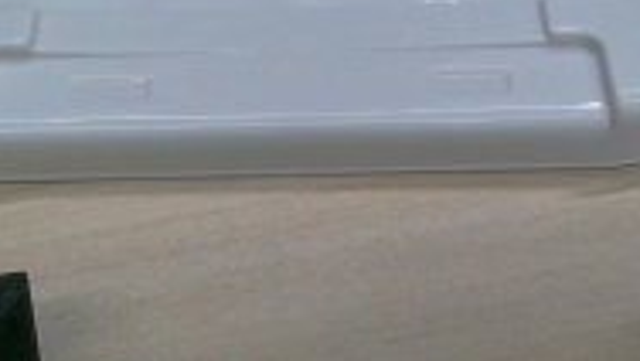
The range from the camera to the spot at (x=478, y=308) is 0.11 metres.
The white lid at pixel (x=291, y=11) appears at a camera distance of 0.13 metres.
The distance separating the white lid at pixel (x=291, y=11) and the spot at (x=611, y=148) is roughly 0.06 metres.
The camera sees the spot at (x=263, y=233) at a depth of 0.11 metres.
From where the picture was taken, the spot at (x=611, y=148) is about 0.11 metres away.
